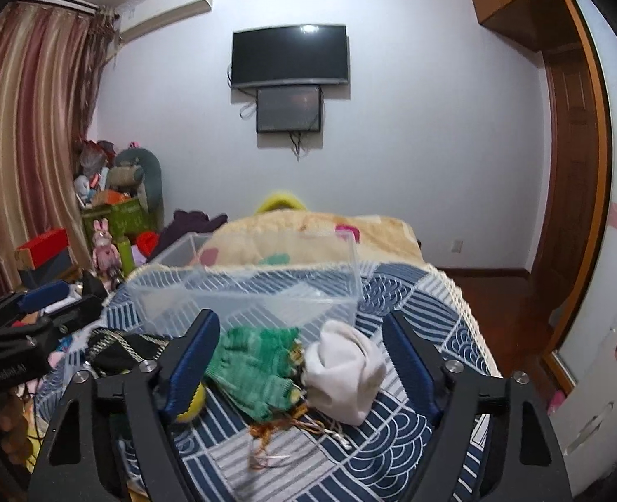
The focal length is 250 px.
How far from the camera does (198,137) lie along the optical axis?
149.0 centimetres

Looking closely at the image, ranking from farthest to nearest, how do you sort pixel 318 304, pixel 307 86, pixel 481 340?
pixel 307 86 > pixel 481 340 > pixel 318 304

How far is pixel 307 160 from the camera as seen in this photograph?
60.09 inches

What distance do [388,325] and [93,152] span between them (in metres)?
2.193

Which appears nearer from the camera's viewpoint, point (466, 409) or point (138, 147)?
point (466, 409)

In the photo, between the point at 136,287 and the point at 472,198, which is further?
the point at 472,198

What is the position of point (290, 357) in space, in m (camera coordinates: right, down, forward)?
(-0.013, 0.082, 0.184)

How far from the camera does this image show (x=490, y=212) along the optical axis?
1534 millimetres

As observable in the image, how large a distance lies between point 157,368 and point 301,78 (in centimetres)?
160.4

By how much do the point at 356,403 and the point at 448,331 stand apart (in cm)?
14.8

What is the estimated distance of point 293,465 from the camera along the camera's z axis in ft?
0.440

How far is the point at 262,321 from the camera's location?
0.230 m

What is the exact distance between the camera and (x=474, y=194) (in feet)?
4.924

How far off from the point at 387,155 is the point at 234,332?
154.1cm

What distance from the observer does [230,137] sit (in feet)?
4.882

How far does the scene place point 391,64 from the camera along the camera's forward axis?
1.233 meters

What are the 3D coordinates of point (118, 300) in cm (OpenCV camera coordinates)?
(-31.7, 8.3, 33.7)

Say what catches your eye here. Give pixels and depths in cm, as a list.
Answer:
- white rolled sock (344,369): 15.9 cm
- beige blanket (307,237): 35.9 cm
- blue patterned tablecloth (393,427): 16.0 cm
